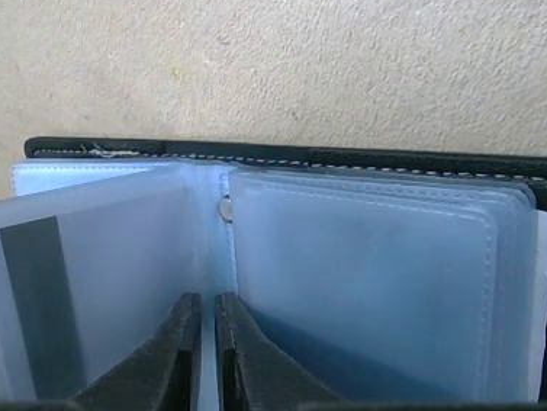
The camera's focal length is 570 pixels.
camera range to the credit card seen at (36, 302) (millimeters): 124
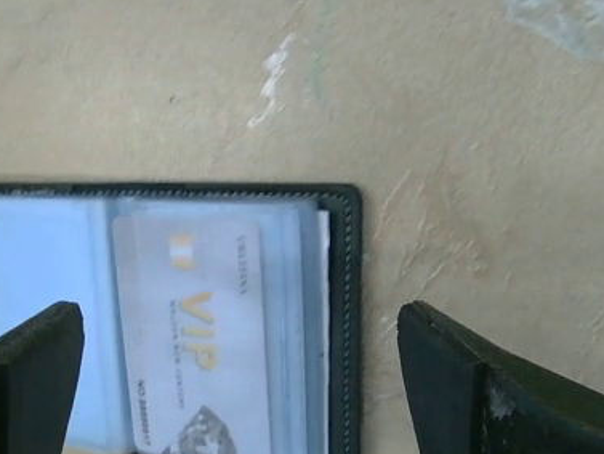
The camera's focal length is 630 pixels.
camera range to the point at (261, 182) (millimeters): 200
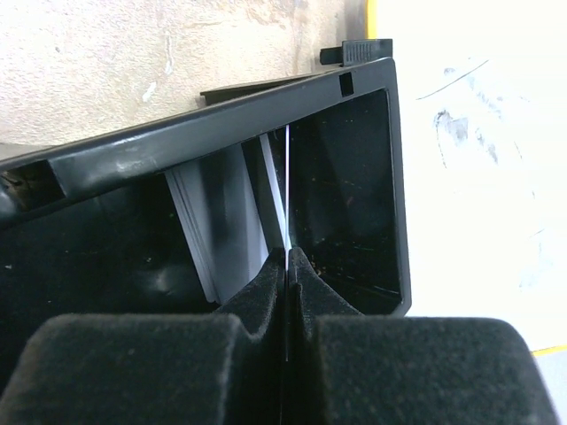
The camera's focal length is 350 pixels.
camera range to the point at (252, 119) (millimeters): 88
